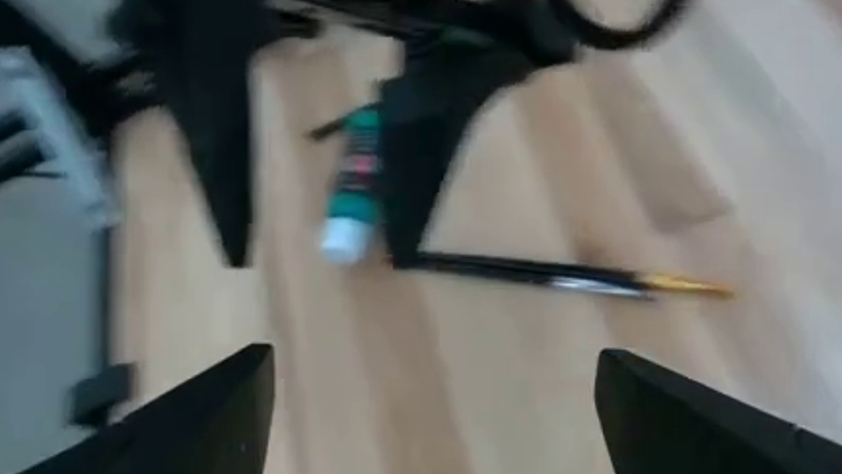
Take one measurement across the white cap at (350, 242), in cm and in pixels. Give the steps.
Actual size ≈ 2.9 cm
Edges: (321, 234), (366, 247)
Size in pixels = √((366 − 321)² + (247 − 234)²) = 47 px
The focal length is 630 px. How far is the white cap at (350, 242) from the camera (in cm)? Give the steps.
Depth = focal length × actual size / size in pixels = 630 × 2.9 / 47 = 38.9 cm
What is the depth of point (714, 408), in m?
0.080
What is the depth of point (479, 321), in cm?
35.7
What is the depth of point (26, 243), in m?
1.942
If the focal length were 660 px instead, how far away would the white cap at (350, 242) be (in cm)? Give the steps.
Depth = focal length × actual size / size in pixels = 660 × 2.9 / 47 = 40.7 cm
